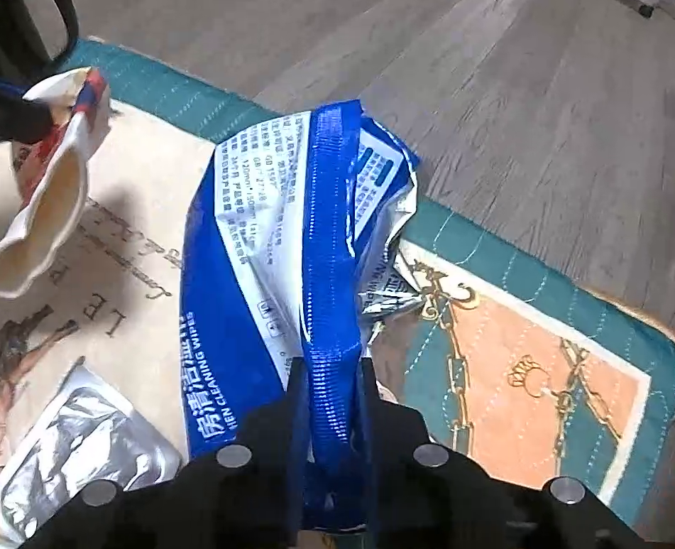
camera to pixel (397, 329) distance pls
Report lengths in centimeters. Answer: The depth is 18.9cm.
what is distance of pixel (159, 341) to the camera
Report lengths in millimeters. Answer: Maybe 186mm.
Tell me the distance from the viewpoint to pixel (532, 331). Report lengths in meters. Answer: It's roughly 0.185m from the lens.
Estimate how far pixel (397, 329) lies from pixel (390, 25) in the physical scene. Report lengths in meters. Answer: That's roughly 0.682m.
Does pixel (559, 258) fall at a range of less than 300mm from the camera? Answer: No.
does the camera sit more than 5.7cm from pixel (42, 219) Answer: Yes.
